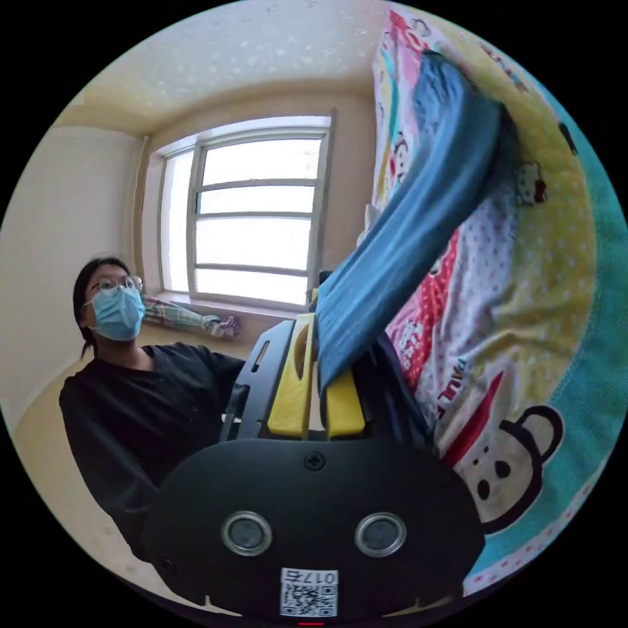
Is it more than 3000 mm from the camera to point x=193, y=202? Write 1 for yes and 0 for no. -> 0
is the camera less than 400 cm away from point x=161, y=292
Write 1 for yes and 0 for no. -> 1
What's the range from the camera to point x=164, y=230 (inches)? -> 60.9 in
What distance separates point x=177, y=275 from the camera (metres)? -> 1.762 m
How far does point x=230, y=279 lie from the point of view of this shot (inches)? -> 67.8 in
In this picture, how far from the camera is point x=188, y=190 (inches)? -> 52.3 in
